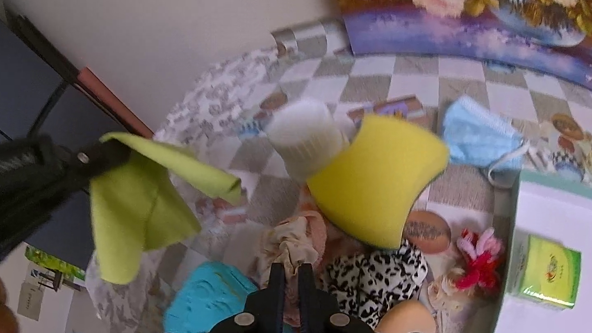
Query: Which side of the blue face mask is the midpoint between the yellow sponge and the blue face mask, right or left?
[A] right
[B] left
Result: [B] left
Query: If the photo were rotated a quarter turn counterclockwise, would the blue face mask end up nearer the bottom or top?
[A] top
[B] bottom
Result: [A] top
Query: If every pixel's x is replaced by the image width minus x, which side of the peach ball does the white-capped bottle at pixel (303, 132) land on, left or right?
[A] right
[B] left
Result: [A] right
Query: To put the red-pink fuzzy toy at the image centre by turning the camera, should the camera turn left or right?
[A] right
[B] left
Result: [A] right
